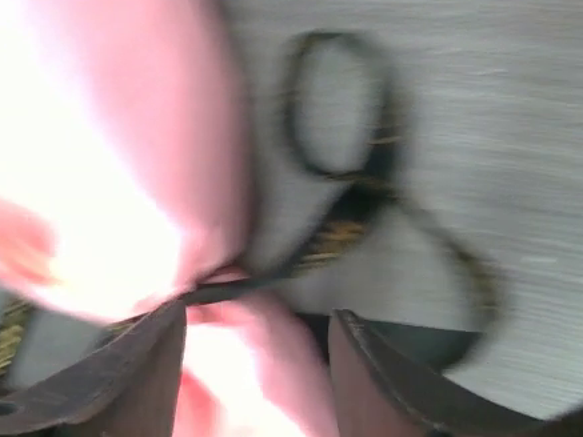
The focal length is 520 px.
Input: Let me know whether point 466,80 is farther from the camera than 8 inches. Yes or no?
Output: yes
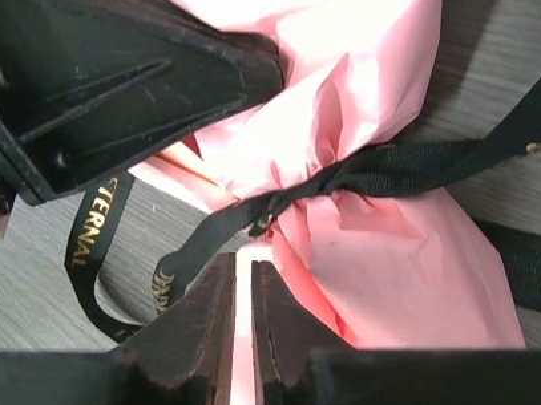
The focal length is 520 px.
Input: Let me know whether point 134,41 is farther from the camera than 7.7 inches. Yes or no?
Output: no
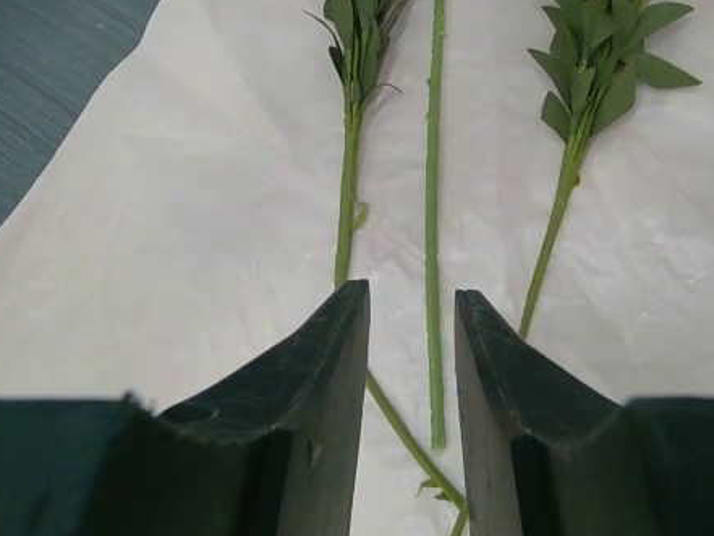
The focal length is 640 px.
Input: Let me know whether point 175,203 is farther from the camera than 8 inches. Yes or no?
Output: yes
